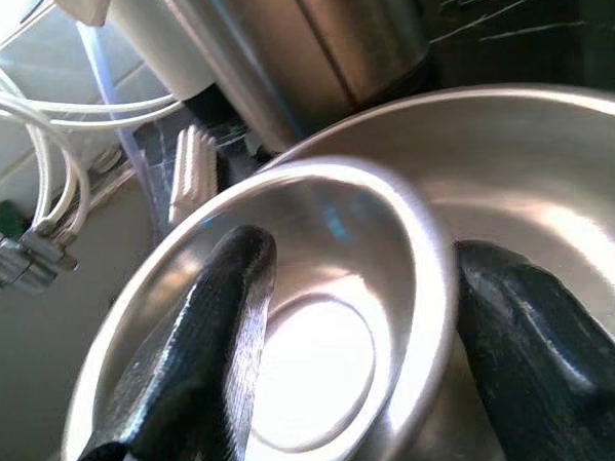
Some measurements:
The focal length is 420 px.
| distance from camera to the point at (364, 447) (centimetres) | 6.8 |
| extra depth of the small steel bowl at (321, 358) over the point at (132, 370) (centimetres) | 7.3 |
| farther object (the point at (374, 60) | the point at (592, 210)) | point at (374, 60) |
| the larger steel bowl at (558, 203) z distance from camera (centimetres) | 12.3 |
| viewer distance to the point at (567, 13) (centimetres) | 20.2 |
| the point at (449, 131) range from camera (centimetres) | 14.2 |
